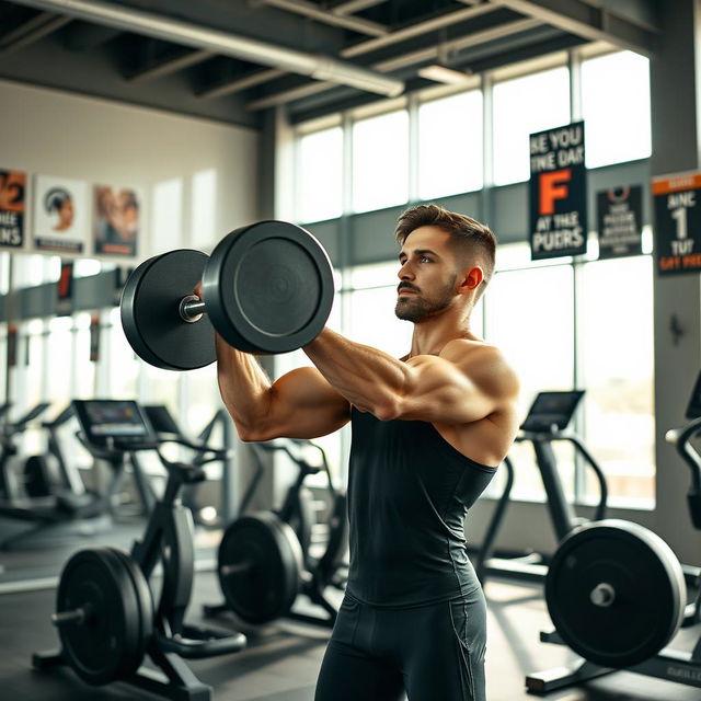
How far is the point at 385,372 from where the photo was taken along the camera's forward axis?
156 centimetres

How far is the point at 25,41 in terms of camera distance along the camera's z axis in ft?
24.6

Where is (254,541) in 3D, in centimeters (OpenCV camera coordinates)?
(-54, 108, 531)

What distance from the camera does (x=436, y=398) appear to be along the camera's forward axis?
1636mm

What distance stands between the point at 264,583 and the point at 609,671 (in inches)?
74.4

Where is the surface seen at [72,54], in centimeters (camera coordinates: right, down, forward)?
(-242, -259, 823)

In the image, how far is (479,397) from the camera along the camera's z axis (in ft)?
5.65

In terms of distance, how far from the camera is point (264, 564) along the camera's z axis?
206 inches

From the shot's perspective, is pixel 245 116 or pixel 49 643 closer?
pixel 49 643

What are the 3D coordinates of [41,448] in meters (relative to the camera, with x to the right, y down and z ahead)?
(-3.11, 0.99, 9.48)

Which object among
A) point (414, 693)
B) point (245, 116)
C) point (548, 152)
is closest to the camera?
point (414, 693)

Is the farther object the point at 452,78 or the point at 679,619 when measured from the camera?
the point at 452,78

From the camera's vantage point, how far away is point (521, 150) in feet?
26.6

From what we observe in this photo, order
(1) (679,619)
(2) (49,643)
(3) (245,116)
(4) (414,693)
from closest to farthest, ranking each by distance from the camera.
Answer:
(4) (414,693)
(1) (679,619)
(2) (49,643)
(3) (245,116)

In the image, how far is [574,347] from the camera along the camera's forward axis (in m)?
7.63

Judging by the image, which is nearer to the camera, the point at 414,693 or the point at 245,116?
the point at 414,693

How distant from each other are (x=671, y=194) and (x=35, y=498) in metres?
6.38

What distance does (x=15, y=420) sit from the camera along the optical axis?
8.41 m

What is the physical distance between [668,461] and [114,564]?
13.9 feet

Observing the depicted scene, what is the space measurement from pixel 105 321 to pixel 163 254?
6169 millimetres

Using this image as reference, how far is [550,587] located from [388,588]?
8.78 feet

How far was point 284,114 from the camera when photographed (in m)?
9.76

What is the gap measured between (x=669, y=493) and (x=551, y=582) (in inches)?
113
